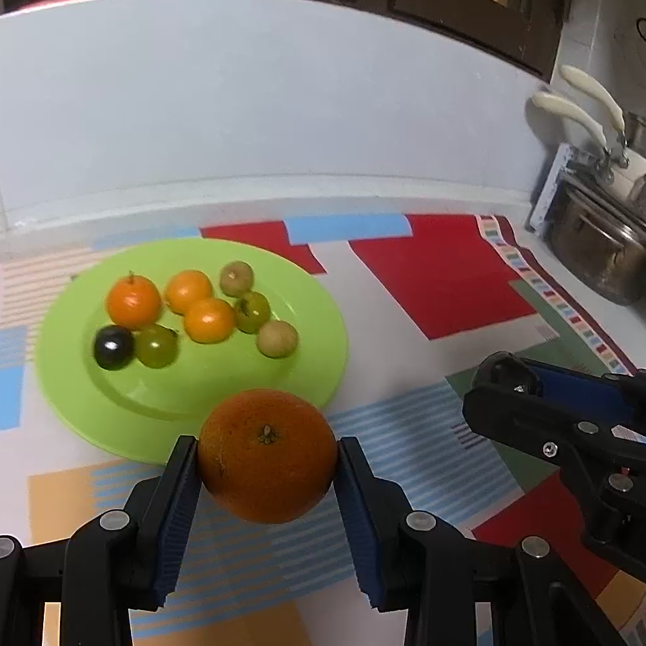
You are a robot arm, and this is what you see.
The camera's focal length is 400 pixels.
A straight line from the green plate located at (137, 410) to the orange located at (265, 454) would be 15.0cm long.
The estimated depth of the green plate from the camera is 22.7cm.
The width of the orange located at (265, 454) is 3.8cm.
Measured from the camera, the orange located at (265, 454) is 10.0cm away.
